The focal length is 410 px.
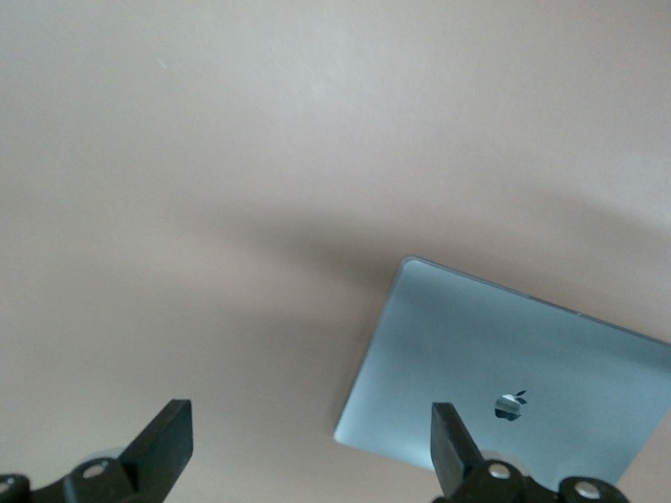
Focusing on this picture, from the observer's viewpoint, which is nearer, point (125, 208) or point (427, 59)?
point (427, 59)

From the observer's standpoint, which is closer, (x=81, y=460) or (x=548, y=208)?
(x=548, y=208)

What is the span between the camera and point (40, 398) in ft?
1.357

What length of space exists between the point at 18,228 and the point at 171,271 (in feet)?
0.470

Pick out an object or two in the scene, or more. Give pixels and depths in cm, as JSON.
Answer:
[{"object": "laptop", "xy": [503, 383], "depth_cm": 40.1}]

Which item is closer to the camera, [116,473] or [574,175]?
[116,473]

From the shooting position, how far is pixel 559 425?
413 millimetres

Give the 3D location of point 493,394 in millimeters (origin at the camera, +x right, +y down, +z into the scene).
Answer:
(154, 138, 404)

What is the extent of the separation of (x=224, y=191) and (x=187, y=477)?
313 mm

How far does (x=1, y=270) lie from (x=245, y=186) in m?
0.248

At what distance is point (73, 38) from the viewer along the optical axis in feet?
1.078

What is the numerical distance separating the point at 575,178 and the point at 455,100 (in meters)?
0.128

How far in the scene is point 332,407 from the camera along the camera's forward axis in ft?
1.357

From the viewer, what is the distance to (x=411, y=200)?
361 mm

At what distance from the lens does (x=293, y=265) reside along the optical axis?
1.235 feet

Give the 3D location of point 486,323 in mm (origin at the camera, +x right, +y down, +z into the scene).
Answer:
(141, 64, 385)

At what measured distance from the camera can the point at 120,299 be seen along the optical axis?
1.266 feet

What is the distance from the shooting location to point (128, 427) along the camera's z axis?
1.382 ft
